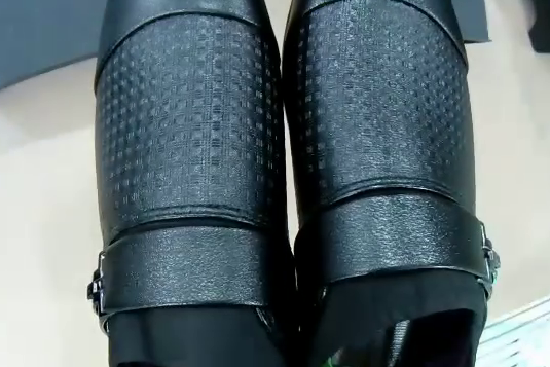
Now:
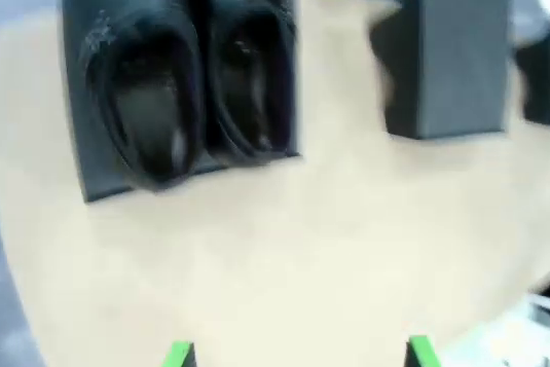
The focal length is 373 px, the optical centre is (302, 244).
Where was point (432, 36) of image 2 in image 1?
out of view
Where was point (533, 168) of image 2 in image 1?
out of view
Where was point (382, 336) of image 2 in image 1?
hidden
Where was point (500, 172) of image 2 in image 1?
[506, 110]
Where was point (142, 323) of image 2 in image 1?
[14, 234]
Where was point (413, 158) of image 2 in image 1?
hidden
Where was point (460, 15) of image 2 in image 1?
out of view
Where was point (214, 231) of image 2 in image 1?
[86, 142]
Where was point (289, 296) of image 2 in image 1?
hidden
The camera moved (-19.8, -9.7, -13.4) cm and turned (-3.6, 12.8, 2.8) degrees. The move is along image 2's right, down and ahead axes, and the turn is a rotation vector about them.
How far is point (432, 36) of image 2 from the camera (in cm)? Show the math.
Match in image 1: out of view, so can't triangulate
Depth by eye ≈ 38.4 cm
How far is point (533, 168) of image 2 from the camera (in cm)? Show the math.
Match in image 1: out of view, so can't triangulate
Depth by eye ≈ 68.5 cm
